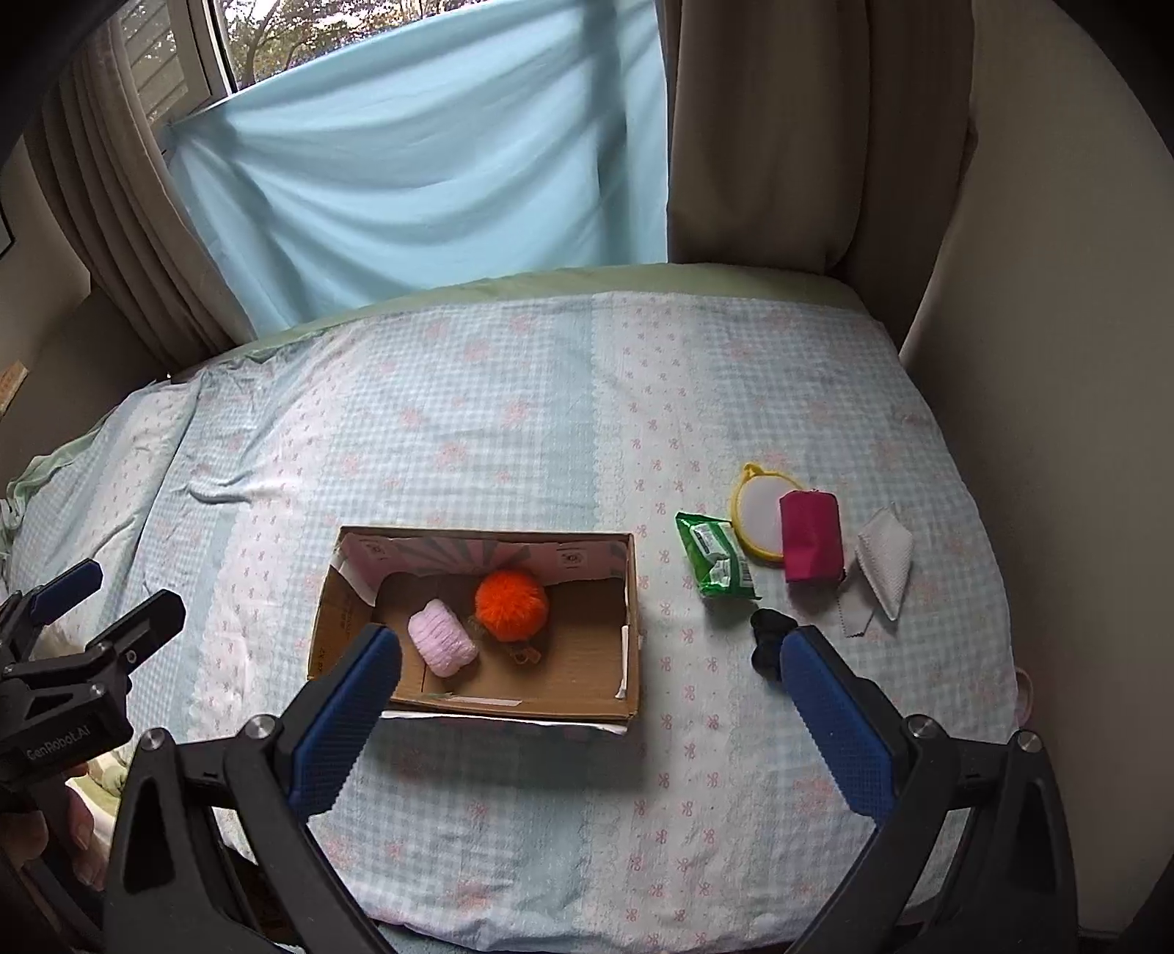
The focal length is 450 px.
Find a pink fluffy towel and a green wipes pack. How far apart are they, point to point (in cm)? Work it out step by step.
Pink fluffy towel: pixel (438, 634), depth ~ 43.0 cm
Green wipes pack: pixel (719, 564), depth ~ 44.1 cm
Difference across the image ~ 29.5 cm
Depth difference = 44.1 - 43.0 = 1.1 cm
Straight-line distance = sqrt(difference across the image**2 + depth difference**2) = sqrt(29.5**2 + 1.1**2) = 29.5 cm
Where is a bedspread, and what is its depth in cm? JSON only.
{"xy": [706, 829], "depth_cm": 33.6}
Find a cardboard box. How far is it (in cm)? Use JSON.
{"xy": [385, 571], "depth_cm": 49.9}
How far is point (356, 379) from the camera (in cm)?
71.2
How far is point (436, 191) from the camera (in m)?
0.816
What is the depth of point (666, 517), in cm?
52.1
